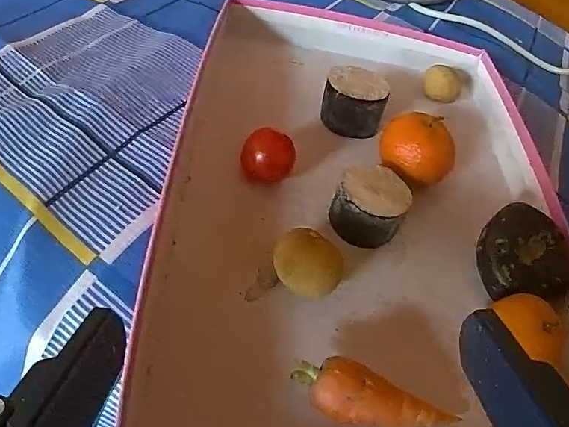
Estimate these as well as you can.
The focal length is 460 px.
Operator: Would the red tomato go between two walls 1 cm apart? Return a boolean.
Robot: False
Operator: how far apart the blue checked cloth at pixel (6, 75) and the tan round fruit at pixel (309, 263)
Robot: Approximately 21.5 cm.
Operator: Tell me the width of the tan round fruit at pixel (309, 263) in the real world.
Robot: Approximately 2.8 cm.
Operator: Estimate how far from the lens the tan round fruit at pixel (309, 263) is.
Robot: Approximately 16.8 cm.
